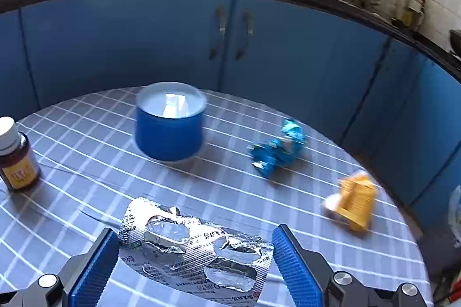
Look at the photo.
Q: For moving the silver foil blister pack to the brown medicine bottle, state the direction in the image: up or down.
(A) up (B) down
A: A
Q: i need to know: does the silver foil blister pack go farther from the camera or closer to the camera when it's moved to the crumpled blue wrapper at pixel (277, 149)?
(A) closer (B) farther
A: B
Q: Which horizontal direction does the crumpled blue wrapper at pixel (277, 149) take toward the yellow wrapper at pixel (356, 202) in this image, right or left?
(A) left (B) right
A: B
